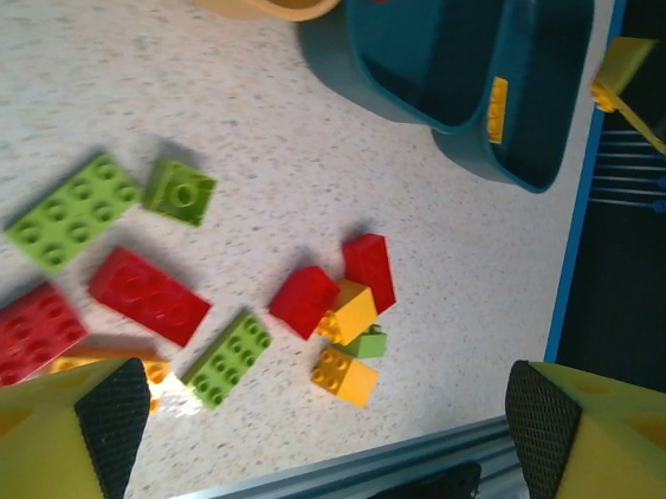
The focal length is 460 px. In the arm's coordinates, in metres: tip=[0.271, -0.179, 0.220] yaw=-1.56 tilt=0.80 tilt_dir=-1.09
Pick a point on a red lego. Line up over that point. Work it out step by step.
Red lego: at (127, 283)
Where the gripper would land: (73, 241)
Error right in the image: about 0.023 m
Error up in the image: about -0.024 m
Image right, in the arm's axes = (cos(yaw), sin(yaw)) = (cos(-1.56), sin(-1.56)) = (0.011, -1.000)
Image up, in the arm's axes = (-sin(yaw), cos(yaw)) = (1.000, 0.011)
Move = error right * image right + error up * image up = 0.023 * (0.011, -1.000) + (-0.024) * (1.000, 0.011) = (-0.024, -0.023) m
New position = tip + move = (0.271, -0.179) + (-0.024, -0.023) = (0.247, -0.202) m
Length of the move = sqrt((-0.024)^2 + (-0.023)^2) = 0.033 m
Lined up already (within 0.02 m)? 0.033 >= 0.02, so no
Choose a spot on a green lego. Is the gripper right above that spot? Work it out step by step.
Green lego: at (82, 208)
Where the gripper would land: (73, 241)
Error right in the image: about 0.005 m
Error up in the image: about 0.016 m
Image right, in the arm's axes = (cos(yaw), sin(yaw)) = (cos(-1.56), sin(-1.56)) = (0.011, -1.000)
Image up, in the arm's axes = (-sin(yaw), cos(yaw)) = (1.000, 0.011)
Move = error right * image right + error up * image up = 0.005 * (0.011, -1.000) + 0.016 * (1.000, 0.011) = (0.016, -0.005) m
New position = tip + move = (0.271, -0.179) + (0.016, -0.005) = (0.287, -0.184) m
Length of the move = sqrt(0.016^2 + (-0.005)^2) = 0.017 m
Lined up (within 0.02 m)? 0.017 < 0.02, so yes
